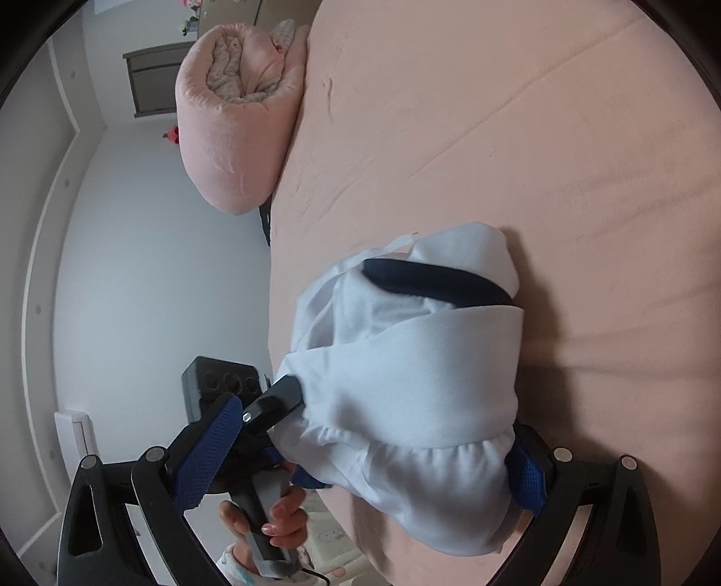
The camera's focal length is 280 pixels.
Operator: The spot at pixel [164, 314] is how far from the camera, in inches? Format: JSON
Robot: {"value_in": 67.8}
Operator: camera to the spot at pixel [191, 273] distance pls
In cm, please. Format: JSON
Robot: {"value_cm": 185.7}
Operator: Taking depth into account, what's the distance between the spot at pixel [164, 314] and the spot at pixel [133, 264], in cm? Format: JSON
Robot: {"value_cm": 51.2}
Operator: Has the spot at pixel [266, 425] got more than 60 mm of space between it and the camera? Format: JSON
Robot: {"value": true}
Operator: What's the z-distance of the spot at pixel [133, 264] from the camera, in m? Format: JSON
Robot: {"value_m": 1.627}
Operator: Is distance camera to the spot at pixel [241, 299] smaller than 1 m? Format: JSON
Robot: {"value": false}
